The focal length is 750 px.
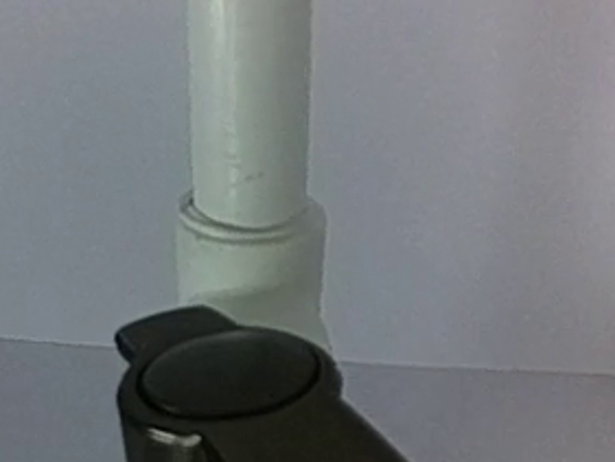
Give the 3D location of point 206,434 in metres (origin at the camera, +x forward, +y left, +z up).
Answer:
(0.065, 0.009, -0.018)

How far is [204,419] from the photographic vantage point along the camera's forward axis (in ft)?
0.22

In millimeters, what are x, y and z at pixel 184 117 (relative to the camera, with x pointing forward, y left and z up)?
(611, 100, 94)

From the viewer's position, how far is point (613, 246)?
674 millimetres

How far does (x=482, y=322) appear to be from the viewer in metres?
0.76

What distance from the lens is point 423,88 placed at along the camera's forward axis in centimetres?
57.8

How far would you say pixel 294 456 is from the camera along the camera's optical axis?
6.4 centimetres

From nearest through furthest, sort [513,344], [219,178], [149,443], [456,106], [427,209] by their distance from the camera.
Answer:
1. [149,443]
2. [219,178]
3. [456,106]
4. [427,209]
5. [513,344]

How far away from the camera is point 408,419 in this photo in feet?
2.52

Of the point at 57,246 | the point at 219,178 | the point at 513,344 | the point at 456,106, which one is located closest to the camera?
the point at 219,178

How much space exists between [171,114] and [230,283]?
0.48 m

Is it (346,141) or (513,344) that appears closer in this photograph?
(346,141)

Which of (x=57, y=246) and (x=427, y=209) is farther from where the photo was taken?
(x=57, y=246)

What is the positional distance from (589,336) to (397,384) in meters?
0.22

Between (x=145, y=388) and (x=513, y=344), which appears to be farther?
(x=513, y=344)

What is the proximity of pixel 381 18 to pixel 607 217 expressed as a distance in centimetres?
28.1

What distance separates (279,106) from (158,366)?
83 millimetres

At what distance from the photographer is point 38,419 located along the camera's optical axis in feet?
2.47

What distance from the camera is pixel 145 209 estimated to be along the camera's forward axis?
2.227 ft

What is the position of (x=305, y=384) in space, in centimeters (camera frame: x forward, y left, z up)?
(7.2, 0.0, -1.5)

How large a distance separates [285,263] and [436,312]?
614 mm

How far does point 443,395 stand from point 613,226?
26.4 centimetres

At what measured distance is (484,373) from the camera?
811 mm
